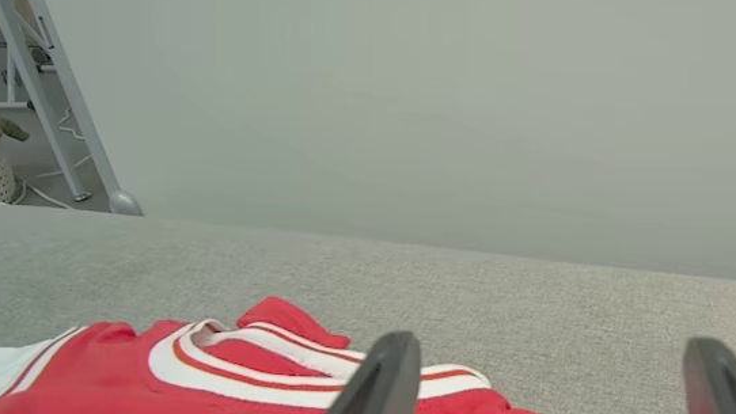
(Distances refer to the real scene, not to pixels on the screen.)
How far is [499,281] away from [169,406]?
0.209 m

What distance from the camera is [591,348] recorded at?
0.316 m

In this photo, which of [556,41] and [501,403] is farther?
[556,41]

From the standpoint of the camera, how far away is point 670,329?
0.323m

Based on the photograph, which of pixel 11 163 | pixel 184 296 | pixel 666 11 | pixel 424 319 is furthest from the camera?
pixel 11 163

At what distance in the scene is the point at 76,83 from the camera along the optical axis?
886 millimetres

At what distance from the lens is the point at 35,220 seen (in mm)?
594

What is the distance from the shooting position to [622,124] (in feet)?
1.766

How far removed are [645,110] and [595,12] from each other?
0.283 feet

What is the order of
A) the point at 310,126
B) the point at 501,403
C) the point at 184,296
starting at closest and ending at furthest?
the point at 501,403 < the point at 184,296 < the point at 310,126

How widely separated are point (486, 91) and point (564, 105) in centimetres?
7.2

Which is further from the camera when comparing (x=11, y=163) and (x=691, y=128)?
(x=11, y=163)

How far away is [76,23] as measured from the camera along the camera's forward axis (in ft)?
2.758

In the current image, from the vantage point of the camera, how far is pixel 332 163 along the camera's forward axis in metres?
0.731

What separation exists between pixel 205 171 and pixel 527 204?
399 mm

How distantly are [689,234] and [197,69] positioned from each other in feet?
1.735

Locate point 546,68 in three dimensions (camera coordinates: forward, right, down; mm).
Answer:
(557, 148, -117)

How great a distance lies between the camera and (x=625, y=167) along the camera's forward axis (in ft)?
1.811

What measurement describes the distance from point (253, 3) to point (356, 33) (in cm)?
11.2

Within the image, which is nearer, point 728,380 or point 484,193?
point 728,380

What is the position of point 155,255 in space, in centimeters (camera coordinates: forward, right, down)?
(48.6, -13.8, 3.4)

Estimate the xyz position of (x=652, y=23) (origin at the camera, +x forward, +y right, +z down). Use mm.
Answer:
(494, 215, -142)

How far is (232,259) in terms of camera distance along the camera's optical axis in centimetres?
46.6
